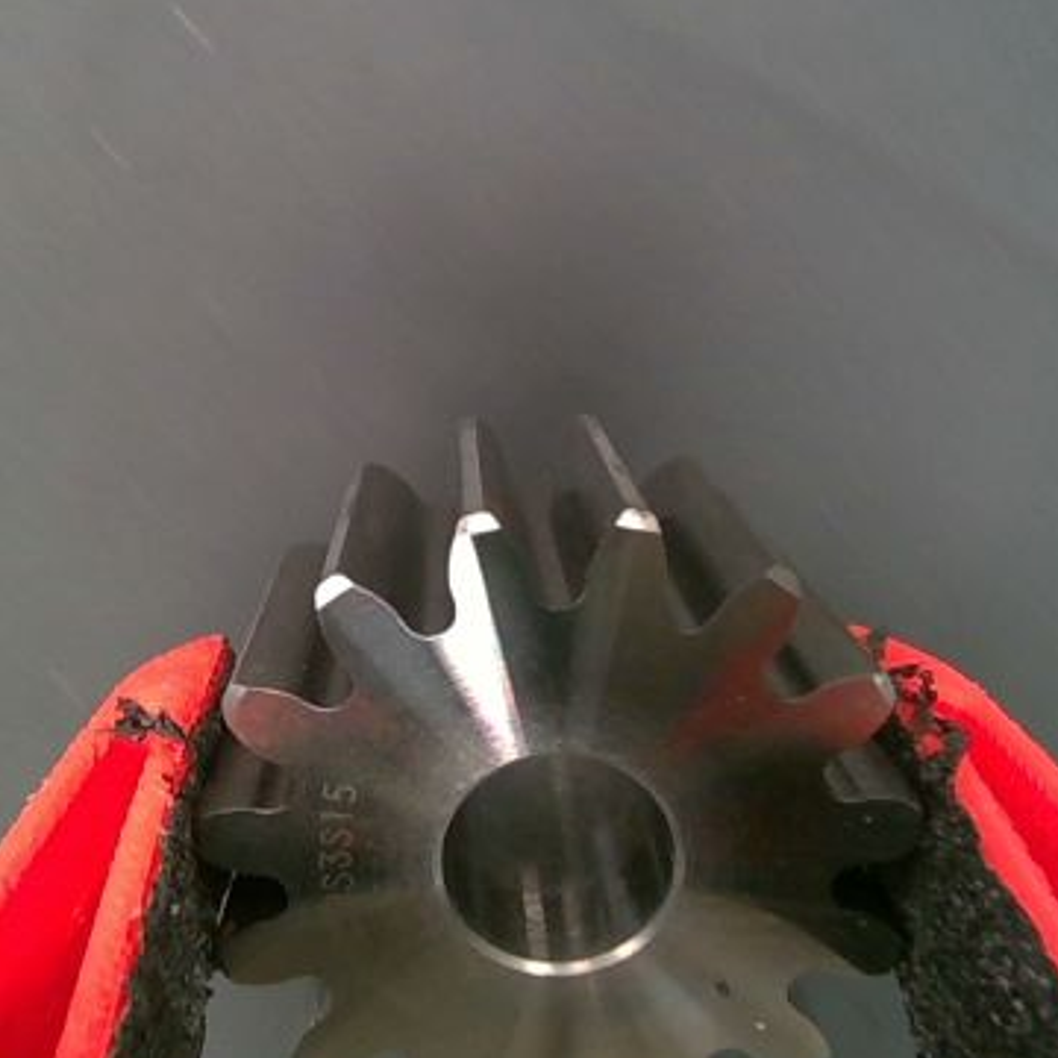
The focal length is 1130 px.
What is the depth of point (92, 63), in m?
0.149
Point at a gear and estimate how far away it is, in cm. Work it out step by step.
Pixel: (553, 789)
Edge pixels: (221, 756), (880, 756)
Span in the image = 880 − 221 = 659 px
Actual span ≈ 4.6 cm
Depth = focal length × actual span ÷ span in the image = 1130 × 4.6 ÷ 659 = 7.9 cm
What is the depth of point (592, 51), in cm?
15.6
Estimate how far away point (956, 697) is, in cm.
7.8
